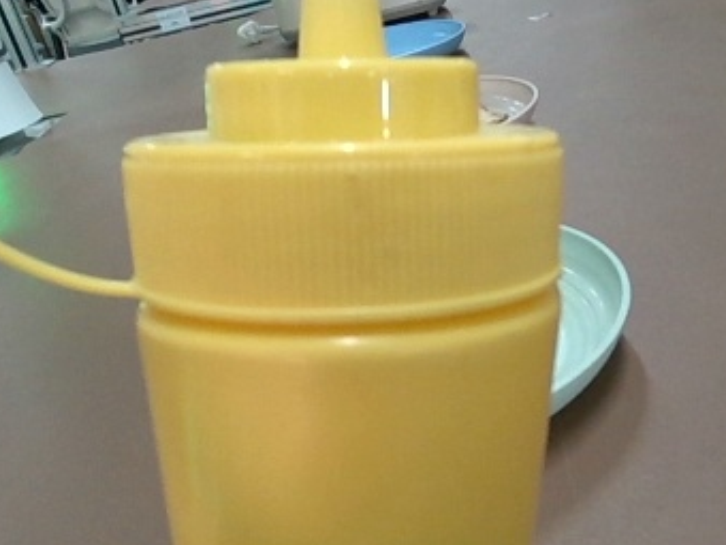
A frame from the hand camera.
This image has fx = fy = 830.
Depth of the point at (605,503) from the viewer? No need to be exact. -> Around 27 cm
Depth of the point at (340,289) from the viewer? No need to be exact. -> Around 8 cm
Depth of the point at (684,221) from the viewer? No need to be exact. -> Around 44 cm
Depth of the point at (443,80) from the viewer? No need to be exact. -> Around 8 cm
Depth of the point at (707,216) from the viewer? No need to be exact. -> Around 44 cm
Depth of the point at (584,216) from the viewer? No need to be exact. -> Around 48 cm
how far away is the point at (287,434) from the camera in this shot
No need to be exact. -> Around 8 cm
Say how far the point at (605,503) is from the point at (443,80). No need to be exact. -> Around 22 cm
